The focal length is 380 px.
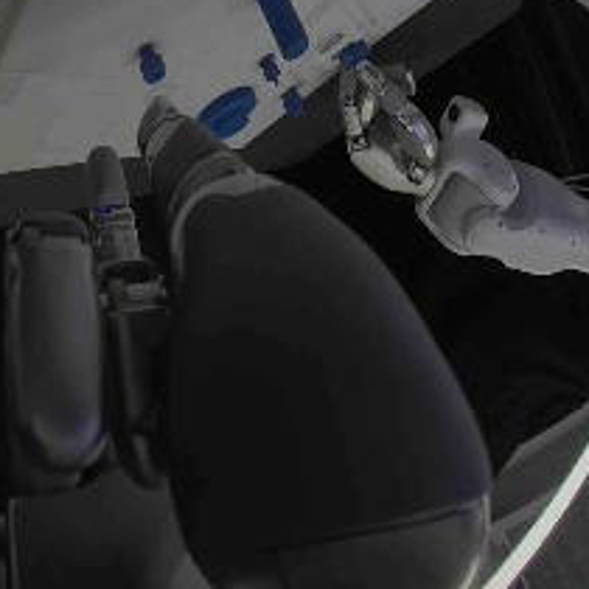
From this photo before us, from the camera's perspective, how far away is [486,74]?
3.751 feet

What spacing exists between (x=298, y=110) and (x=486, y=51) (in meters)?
1.112

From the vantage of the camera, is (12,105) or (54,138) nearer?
(12,105)

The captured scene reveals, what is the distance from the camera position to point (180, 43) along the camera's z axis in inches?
7.11

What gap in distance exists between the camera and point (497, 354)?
118.3 centimetres

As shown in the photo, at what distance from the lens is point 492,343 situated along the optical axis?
117.6cm

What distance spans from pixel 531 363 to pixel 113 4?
1.429 meters

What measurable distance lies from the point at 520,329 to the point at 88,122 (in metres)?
1.328

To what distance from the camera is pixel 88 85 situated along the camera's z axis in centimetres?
18.3

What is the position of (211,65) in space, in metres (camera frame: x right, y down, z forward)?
(-0.057, -0.136, 0.252)

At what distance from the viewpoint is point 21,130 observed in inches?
7.02

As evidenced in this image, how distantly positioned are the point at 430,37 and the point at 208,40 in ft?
1.465

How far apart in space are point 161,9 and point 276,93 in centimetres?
24.8

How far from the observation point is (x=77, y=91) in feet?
0.592

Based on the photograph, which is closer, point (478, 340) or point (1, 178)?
point (1, 178)

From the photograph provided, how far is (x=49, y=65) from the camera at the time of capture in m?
0.131

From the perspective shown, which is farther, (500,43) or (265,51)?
(500,43)

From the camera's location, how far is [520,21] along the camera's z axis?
1.125m

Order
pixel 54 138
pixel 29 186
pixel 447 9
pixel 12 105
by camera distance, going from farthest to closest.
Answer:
pixel 447 9, pixel 29 186, pixel 54 138, pixel 12 105

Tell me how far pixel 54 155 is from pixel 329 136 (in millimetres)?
717

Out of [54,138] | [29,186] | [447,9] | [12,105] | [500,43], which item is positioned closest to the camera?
[12,105]

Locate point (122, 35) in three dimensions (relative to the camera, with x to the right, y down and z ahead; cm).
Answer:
(-7.8, -9.8, 14.5)

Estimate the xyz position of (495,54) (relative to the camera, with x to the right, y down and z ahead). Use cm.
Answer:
(73.6, -62.6, 113.9)
